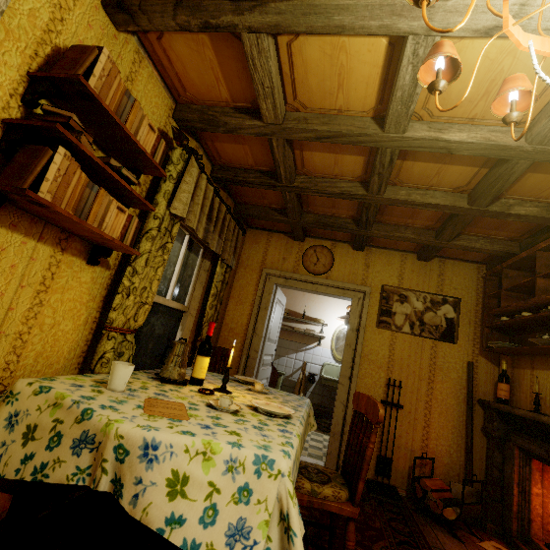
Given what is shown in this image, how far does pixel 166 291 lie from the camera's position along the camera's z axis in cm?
297

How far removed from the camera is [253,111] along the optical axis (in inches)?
91.2

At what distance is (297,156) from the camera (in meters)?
2.79

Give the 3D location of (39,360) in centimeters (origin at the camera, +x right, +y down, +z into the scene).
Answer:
(-127, 46, 171)

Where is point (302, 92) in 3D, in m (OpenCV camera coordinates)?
(0.19, -1.23, 2.07)

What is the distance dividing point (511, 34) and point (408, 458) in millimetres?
4081

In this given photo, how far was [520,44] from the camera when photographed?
1034 millimetres

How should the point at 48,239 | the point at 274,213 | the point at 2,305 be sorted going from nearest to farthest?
the point at 2,305 < the point at 48,239 < the point at 274,213

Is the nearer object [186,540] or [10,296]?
[186,540]

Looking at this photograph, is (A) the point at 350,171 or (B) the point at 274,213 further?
(B) the point at 274,213

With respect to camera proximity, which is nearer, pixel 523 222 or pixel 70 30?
pixel 70 30

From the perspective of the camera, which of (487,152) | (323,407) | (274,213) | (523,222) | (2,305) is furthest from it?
(323,407)

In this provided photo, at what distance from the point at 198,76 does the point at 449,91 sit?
63.6 inches

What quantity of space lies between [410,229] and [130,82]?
122 inches

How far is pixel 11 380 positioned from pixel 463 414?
4311 mm

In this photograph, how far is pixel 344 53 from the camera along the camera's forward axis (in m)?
1.74

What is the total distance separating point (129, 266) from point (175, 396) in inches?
34.7

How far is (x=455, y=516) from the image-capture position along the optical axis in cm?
303

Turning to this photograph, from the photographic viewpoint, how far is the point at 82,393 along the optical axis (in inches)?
57.9

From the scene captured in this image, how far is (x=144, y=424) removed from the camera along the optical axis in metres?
1.25

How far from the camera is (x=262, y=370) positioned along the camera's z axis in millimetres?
4620

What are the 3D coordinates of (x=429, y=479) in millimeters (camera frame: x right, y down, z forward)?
(1626, 2146, 3408)

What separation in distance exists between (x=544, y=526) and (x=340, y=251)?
340cm
